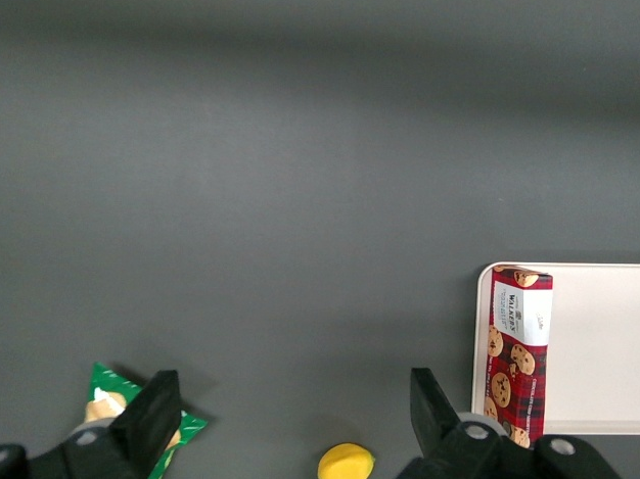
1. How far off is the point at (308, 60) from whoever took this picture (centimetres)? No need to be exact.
52 cm.
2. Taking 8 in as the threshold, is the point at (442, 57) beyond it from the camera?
Yes.
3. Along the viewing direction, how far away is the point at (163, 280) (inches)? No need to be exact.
21 in.
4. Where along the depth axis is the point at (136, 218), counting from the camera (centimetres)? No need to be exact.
52 cm.
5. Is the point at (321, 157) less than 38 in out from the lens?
Yes.
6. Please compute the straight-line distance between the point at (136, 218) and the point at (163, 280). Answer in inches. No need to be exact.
4 in.
